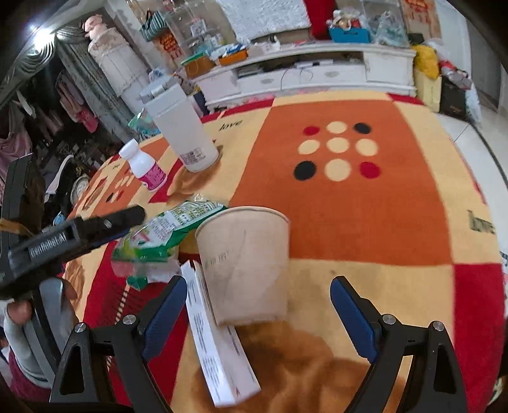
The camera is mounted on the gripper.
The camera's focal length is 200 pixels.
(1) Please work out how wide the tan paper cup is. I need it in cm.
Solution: Close to 6.6 cm.
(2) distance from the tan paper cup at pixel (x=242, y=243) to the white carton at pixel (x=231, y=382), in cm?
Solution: They're about 10.3 cm apart.
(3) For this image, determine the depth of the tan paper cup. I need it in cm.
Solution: Roughly 14.6 cm from the viewpoint.
